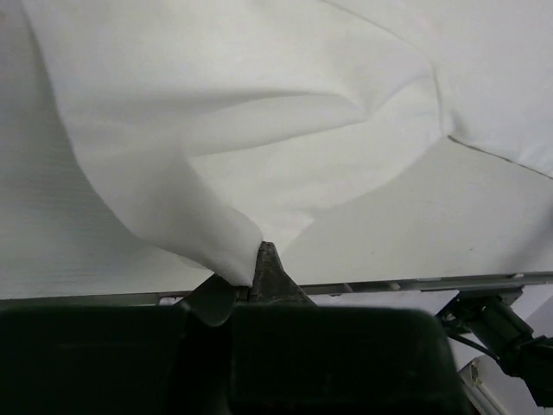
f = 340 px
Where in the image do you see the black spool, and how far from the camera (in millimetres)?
Not visible.
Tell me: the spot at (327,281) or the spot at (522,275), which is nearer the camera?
spot at (327,281)
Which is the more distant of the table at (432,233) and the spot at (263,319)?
table at (432,233)
